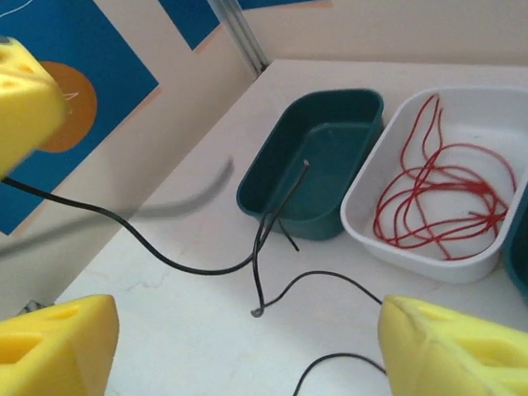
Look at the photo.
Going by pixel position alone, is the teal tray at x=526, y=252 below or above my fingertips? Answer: Above.
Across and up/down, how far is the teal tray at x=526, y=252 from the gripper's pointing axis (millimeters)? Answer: 264 mm to the right, 146 mm down.
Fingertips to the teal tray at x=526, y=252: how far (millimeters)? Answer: ~371 mm.
